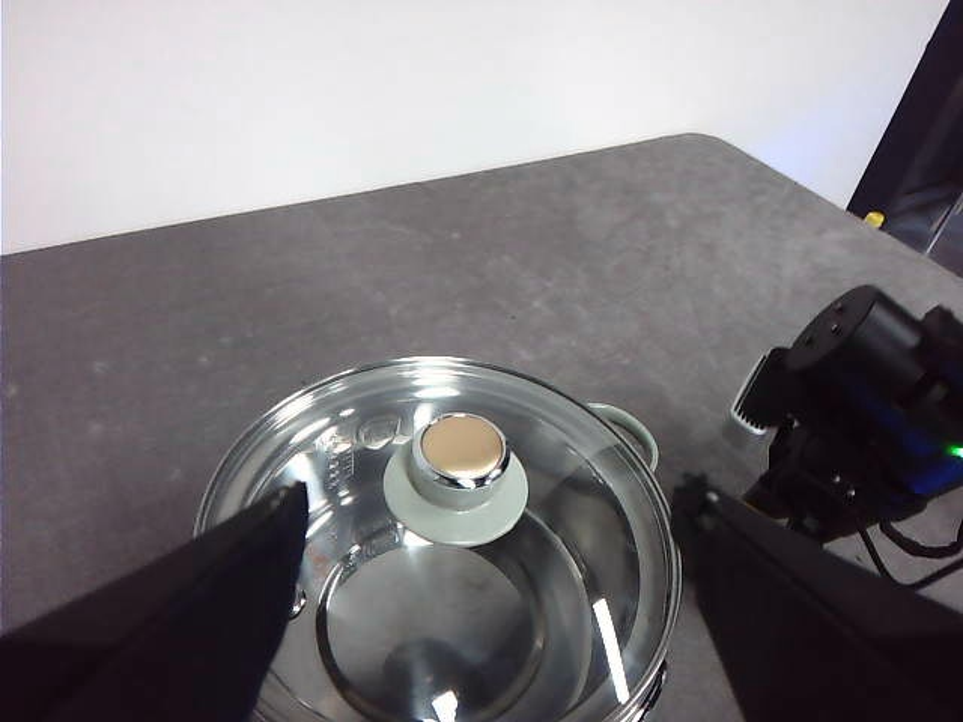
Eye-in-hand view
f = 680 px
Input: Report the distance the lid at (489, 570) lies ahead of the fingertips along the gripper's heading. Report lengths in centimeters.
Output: 26.5 cm
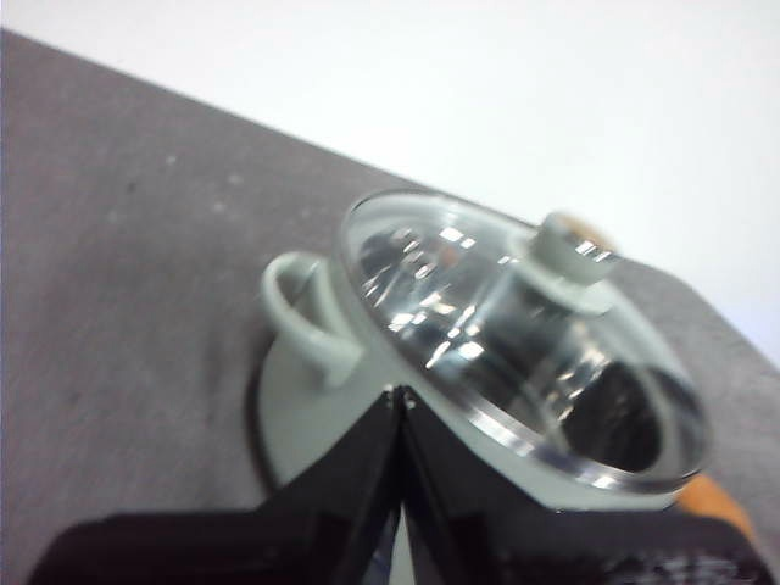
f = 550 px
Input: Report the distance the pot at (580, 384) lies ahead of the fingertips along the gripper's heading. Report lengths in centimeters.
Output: 23.1 cm
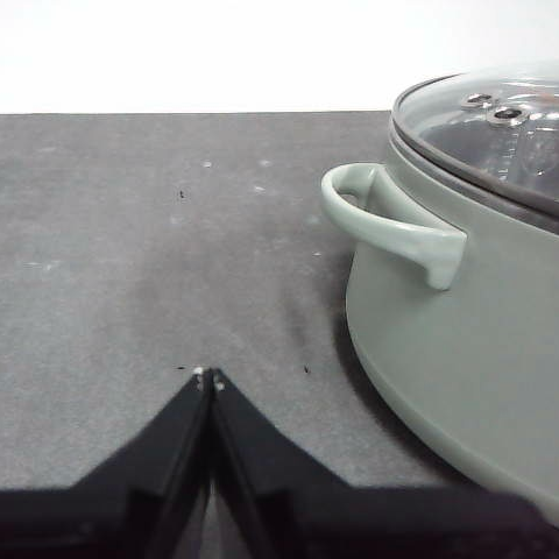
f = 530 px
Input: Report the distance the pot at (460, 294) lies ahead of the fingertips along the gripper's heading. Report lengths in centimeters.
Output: 7.0 cm
